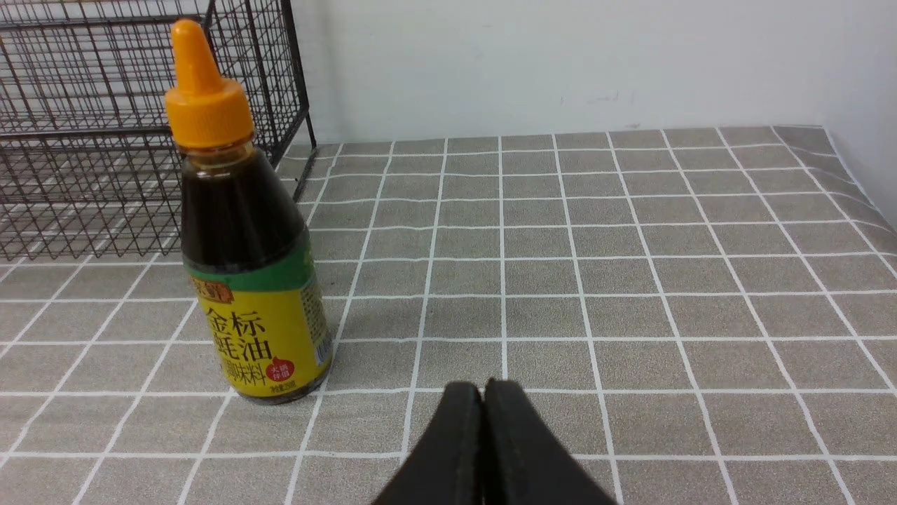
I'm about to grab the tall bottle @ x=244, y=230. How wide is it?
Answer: 1.8 inches
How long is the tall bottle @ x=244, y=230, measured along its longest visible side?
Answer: 7.2 inches
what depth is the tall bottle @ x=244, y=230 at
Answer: 10.8 inches
